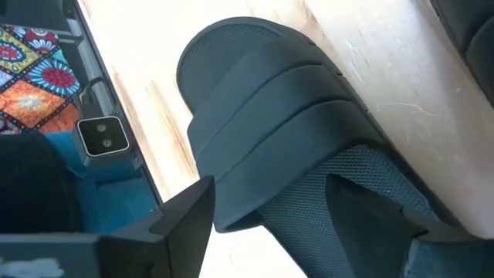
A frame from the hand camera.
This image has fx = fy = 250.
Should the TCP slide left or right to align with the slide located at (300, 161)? Right.
